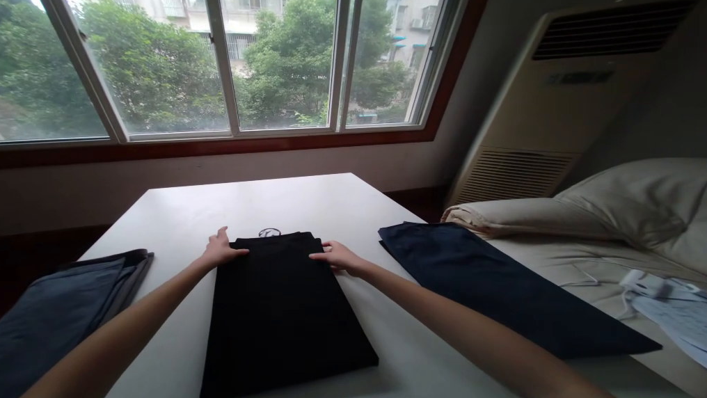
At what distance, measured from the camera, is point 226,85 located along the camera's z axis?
1025mm

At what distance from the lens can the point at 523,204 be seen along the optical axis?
1528mm

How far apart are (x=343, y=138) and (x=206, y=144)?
108.9 cm

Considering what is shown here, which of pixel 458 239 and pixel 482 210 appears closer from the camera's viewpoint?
pixel 458 239

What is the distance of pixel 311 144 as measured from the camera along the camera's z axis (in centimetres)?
178.6

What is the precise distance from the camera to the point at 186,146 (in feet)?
3.907

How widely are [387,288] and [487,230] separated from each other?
3.716 ft

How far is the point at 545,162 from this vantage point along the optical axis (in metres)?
1.918

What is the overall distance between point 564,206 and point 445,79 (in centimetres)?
127.3

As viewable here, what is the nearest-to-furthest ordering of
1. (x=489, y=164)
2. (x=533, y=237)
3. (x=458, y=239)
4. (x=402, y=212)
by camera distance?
(x=458, y=239) < (x=402, y=212) < (x=533, y=237) < (x=489, y=164)

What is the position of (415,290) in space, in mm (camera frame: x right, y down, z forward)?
(73, 160, 339)

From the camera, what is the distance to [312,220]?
2.103ft

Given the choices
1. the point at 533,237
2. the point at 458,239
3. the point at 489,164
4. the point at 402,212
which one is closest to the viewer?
the point at 458,239

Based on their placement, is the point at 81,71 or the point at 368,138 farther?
the point at 368,138

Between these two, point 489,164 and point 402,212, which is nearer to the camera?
point 402,212

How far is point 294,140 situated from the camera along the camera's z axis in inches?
64.49

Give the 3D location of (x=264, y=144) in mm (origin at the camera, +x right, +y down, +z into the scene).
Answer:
(-689, -568, 1555)

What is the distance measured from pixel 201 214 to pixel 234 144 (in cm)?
106.9

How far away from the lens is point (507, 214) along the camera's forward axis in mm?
1395

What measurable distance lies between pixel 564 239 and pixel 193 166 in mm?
2177

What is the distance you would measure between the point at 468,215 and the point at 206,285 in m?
1.326

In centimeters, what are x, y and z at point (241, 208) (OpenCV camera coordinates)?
(-36.2, 4.6, 64.8)

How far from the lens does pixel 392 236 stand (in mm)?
606
